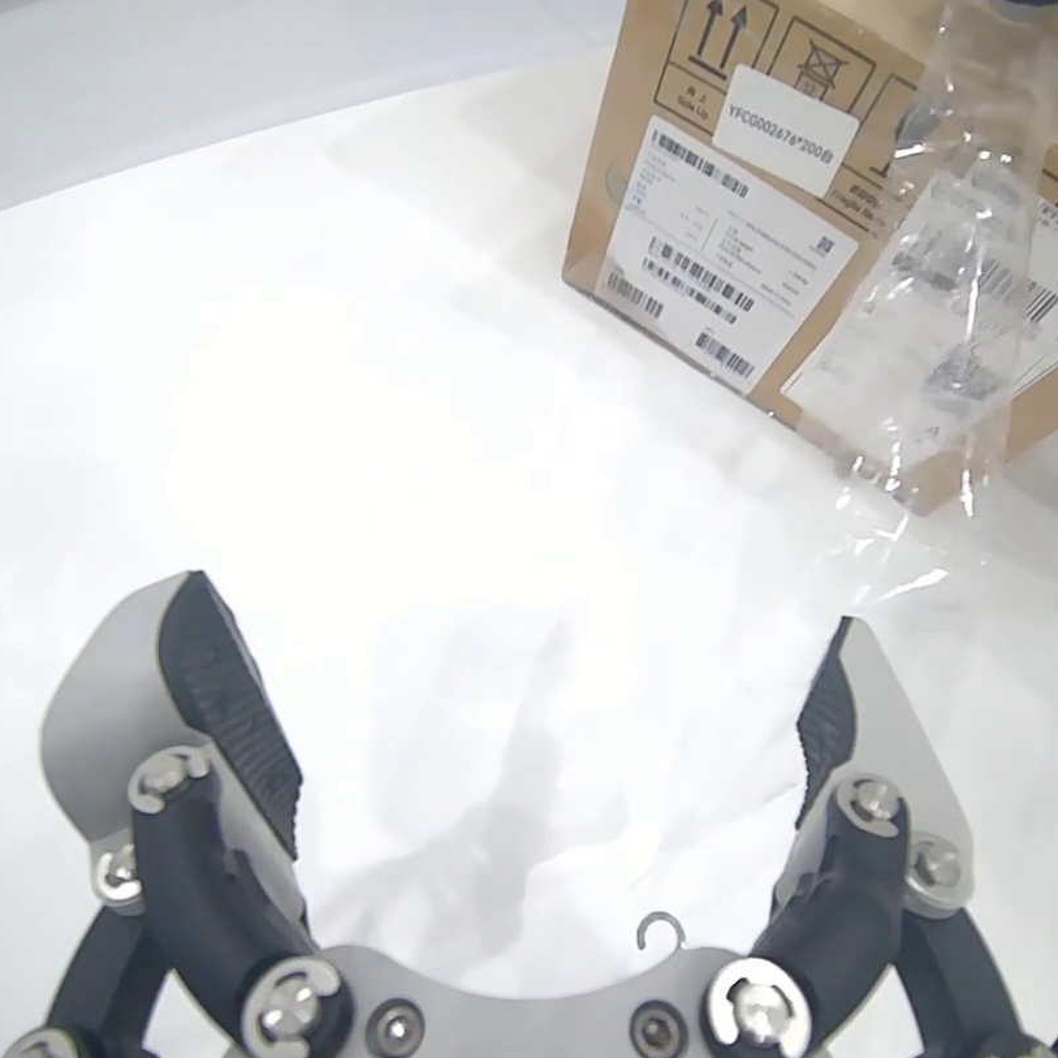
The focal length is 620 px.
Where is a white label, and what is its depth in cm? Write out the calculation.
Pixel: (717, 262)
Edge pixels: (624, 203), (805, 320)
Apparent size = sqrt((805 - 624)^2 + (320 - 203)^2) = 216 px
True size ≈ 10.0 cm
Depth = focal length * true size / apparent size = 620 * 10.0 / 216 = 28.7 cm
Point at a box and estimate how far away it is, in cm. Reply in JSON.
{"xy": [735, 208], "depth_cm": 25.8}
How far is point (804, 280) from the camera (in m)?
0.264
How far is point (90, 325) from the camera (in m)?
0.286
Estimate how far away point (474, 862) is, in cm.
23.0
